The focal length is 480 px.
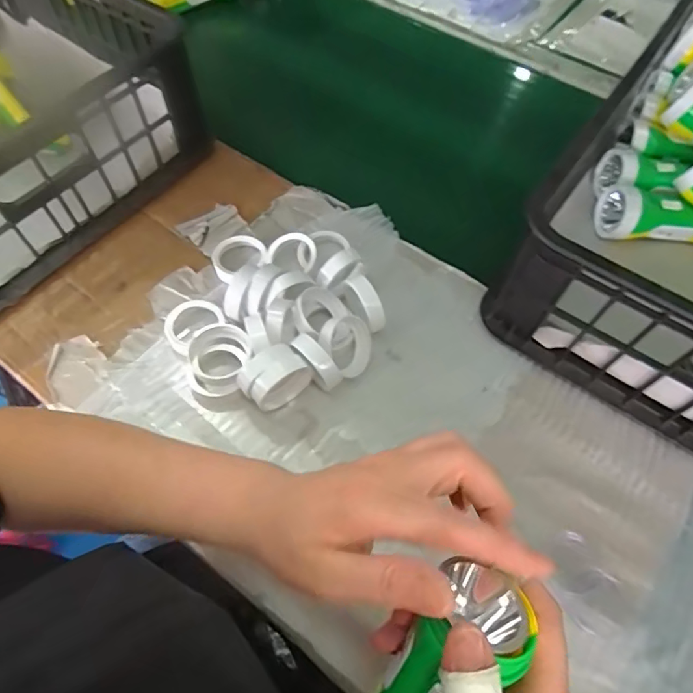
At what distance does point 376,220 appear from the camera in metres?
0.52

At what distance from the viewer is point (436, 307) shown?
0.47 meters

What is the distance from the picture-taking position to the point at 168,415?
40.4 centimetres

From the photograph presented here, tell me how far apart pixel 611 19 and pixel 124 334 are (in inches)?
33.23

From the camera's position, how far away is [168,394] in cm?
41.2

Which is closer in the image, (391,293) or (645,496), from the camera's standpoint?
(645,496)

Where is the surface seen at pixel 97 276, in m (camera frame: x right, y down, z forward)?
(-0.248, -0.070, 0.481)

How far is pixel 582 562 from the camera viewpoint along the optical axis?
0.36m

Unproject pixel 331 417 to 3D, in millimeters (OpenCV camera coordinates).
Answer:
(-13, 61, 415)

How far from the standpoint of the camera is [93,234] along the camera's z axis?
1.617 feet

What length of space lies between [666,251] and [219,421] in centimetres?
48.3

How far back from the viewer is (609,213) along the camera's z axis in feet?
1.66

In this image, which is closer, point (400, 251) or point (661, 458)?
point (661, 458)

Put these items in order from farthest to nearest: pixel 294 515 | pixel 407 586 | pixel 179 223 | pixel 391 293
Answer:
pixel 179 223 > pixel 391 293 > pixel 294 515 > pixel 407 586

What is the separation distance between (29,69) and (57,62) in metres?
0.06

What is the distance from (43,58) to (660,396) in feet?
2.87

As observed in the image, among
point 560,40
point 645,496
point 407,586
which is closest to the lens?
point 407,586

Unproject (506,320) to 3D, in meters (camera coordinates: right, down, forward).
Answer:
(0.146, -0.023, 0.441)

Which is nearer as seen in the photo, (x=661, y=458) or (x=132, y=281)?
(x=661, y=458)

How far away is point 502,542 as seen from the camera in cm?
22.0

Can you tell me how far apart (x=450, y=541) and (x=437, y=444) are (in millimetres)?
48

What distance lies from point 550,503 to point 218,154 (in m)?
0.51

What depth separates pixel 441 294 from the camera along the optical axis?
47.4 cm
